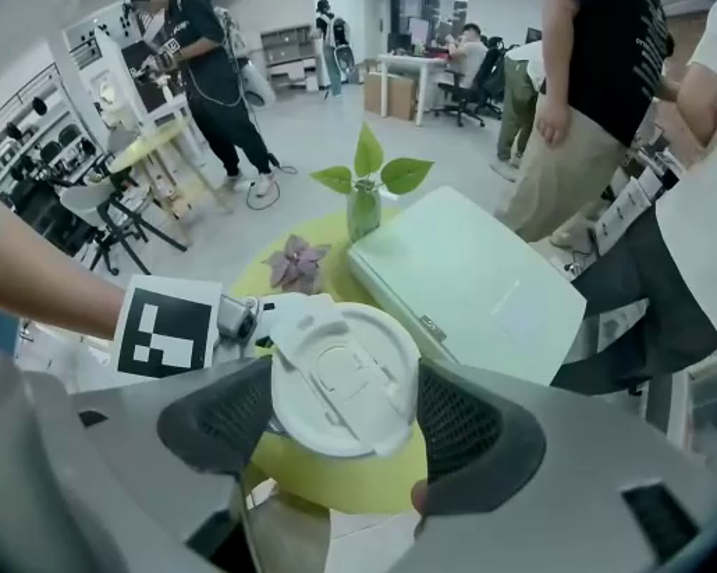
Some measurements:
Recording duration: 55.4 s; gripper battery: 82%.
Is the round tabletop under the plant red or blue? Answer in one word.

Yellow

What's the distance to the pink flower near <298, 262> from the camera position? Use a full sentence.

Measured from the camera, the pink flower near <298, 262> is 29.3 centimeters away.

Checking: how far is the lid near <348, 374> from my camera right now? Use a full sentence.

The lid near <348, 374> has a depth from the camera of 9.7 centimeters.

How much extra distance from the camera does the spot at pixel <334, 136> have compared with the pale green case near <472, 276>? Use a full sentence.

The additional distance from the camera to the spot at pixel <334, 136>, beyond the pale green case near <472, 276>, is 162.6 centimeters.

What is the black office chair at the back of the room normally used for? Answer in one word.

Sitting

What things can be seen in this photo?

There is a cup with a lid, a pale green case, a leafy plant, a purplish flower, a black and white marker, tables, chairs and several people.

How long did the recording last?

The recording lasted 55.4 s.

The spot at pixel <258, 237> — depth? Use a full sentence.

The spot at pixel <258, 237> lies at roughly 130.5 centimeters from the camera.

